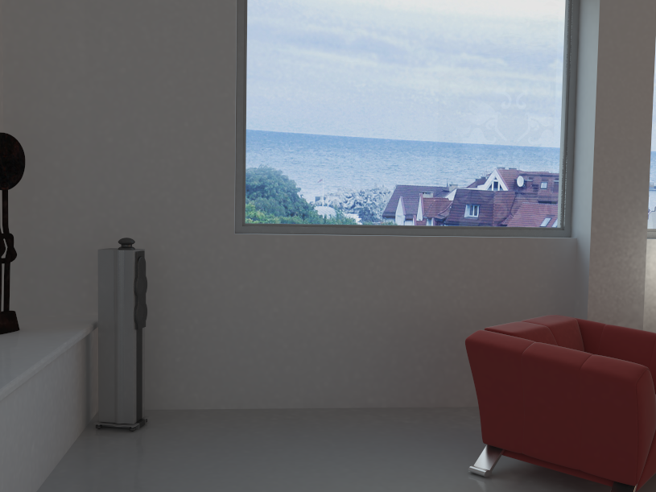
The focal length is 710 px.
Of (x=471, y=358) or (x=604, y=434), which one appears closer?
(x=604, y=434)

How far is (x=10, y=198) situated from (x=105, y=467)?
6.43ft

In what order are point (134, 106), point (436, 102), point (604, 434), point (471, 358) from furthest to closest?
point (436, 102), point (134, 106), point (471, 358), point (604, 434)

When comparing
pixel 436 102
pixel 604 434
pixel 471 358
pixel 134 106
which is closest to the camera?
pixel 604 434

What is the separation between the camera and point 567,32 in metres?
5.10

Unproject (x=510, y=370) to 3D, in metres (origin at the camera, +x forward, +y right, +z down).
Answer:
(3.67, 0.94, 0.64)

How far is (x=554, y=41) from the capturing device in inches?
201

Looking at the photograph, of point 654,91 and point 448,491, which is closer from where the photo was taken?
point 448,491

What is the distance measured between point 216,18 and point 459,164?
1936 mm

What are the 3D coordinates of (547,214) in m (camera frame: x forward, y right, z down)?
(5.16, 1.58, -0.23)

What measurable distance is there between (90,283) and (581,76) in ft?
12.0

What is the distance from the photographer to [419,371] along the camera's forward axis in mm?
4996

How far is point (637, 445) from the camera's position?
3.28 metres

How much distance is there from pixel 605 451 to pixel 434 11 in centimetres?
311

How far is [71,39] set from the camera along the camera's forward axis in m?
4.64

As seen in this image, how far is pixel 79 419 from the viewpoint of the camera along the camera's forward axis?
4.25 metres

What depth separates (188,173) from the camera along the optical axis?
4757 mm

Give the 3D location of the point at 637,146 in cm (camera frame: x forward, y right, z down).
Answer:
(486, 209, -67)

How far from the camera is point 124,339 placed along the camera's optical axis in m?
4.33

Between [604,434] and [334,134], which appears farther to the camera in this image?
[334,134]

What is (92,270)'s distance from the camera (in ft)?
15.5

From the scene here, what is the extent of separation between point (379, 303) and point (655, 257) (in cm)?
201

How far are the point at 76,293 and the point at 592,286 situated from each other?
347cm
